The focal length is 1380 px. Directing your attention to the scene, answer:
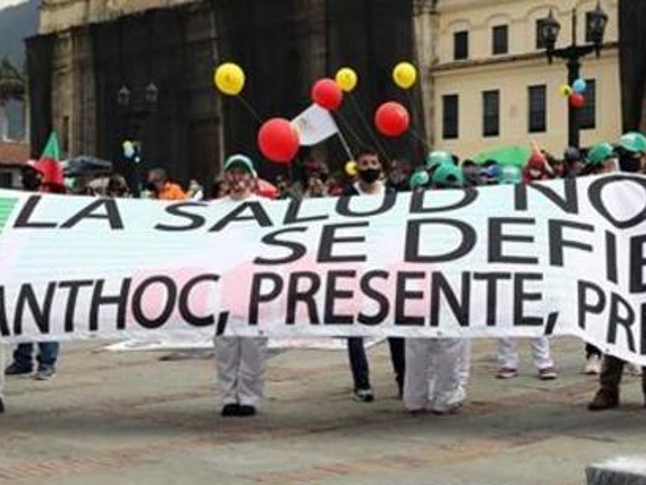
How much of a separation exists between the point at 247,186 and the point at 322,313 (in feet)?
7.93

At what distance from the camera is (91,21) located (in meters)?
68.4

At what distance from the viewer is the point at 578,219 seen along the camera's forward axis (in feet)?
29.1

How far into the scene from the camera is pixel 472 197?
358 inches

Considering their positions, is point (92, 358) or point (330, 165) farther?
point (330, 165)

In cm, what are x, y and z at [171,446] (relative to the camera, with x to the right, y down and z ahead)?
(-89, 119, 808)

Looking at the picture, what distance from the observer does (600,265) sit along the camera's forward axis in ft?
28.7

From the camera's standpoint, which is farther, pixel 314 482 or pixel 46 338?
pixel 46 338

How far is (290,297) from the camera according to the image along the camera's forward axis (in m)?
8.78

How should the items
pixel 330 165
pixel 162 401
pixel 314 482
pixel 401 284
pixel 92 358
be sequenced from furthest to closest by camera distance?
pixel 330 165
pixel 92 358
pixel 162 401
pixel 401 284
pixel 314 482

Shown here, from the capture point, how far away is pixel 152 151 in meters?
59.4

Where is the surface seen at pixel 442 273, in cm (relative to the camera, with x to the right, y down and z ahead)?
(76, 20, 872)

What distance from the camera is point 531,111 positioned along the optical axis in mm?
53686

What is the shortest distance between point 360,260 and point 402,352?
2.01 metres

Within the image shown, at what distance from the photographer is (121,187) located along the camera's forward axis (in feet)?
64.6

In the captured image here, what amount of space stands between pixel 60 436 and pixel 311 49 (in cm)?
4649

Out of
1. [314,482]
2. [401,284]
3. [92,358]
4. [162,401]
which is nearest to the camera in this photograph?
[314,482]

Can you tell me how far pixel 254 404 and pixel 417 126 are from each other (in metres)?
40.5

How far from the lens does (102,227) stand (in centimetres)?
933

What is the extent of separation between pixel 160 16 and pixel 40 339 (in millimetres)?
53597

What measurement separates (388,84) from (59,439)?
43559mm

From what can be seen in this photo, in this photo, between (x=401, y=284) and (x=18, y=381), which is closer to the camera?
(x=401, y=284)

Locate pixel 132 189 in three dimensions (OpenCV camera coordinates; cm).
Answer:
(-450, -124, 3268)
